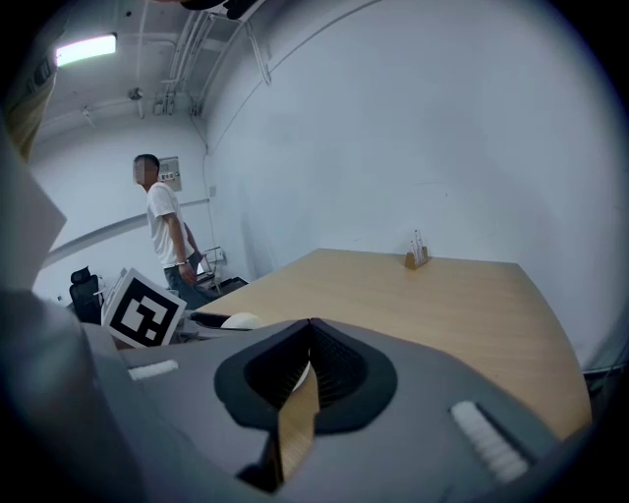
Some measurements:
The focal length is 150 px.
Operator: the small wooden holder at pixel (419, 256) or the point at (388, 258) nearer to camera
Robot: The small wooden holder at pixel (419, 256).
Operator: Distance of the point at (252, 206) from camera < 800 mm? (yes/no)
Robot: No.
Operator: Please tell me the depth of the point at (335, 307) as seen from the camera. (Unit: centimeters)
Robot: 37.9 cm.
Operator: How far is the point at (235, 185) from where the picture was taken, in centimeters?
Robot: 132.7 cm.
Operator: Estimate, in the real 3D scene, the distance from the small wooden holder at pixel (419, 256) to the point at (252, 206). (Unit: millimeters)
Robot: 1272 mm.
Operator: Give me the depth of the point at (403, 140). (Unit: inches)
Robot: 17.4 in.
